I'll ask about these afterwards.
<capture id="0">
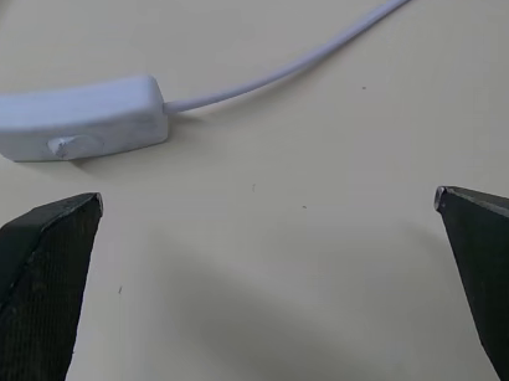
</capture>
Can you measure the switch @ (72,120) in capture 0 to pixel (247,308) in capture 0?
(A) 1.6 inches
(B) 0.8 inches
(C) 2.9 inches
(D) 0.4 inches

(C)

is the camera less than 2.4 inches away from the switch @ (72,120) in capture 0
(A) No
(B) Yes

(A)

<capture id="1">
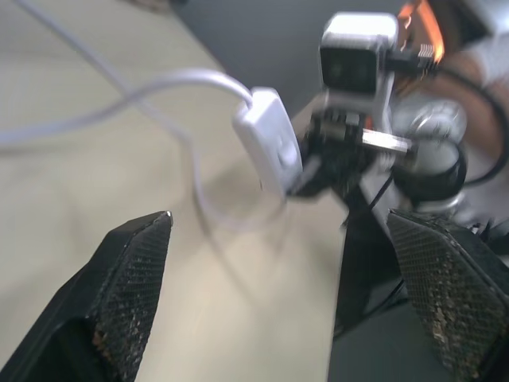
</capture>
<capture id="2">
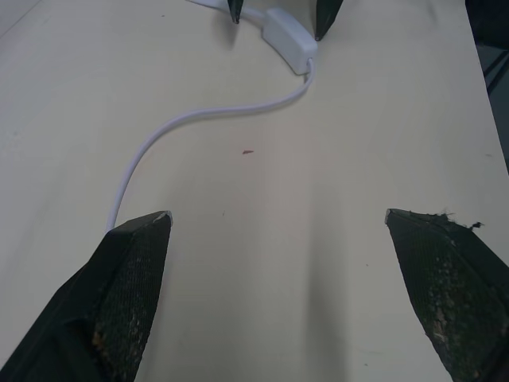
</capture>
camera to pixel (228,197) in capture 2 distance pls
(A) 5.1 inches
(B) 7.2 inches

(B)

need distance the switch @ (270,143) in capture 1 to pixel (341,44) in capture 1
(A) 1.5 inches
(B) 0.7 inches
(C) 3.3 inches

(C)

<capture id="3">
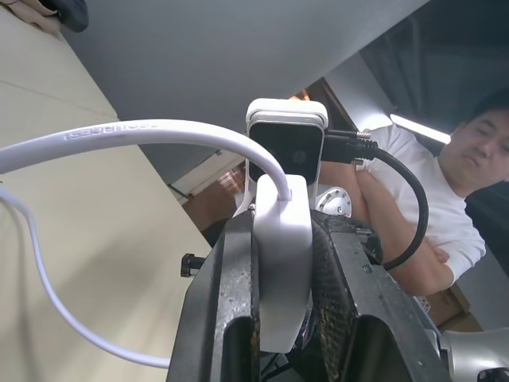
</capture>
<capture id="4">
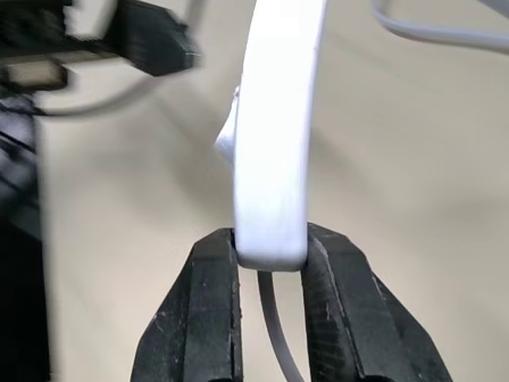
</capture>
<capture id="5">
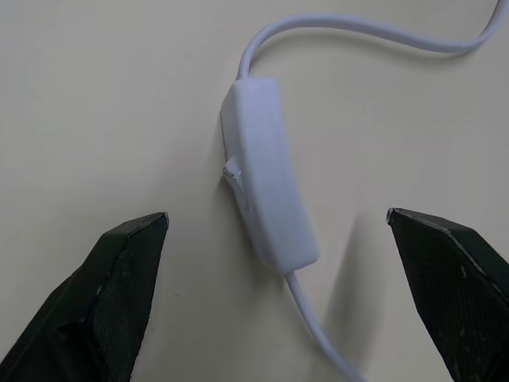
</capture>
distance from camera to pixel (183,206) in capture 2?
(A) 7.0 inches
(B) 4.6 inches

(A)

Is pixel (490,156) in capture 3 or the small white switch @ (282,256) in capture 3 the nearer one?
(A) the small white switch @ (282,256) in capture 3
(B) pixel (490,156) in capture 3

(A)

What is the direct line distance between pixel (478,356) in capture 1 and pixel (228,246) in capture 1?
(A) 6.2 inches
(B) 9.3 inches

(B)

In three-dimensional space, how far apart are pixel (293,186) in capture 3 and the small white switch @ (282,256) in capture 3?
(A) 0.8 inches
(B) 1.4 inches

(A)

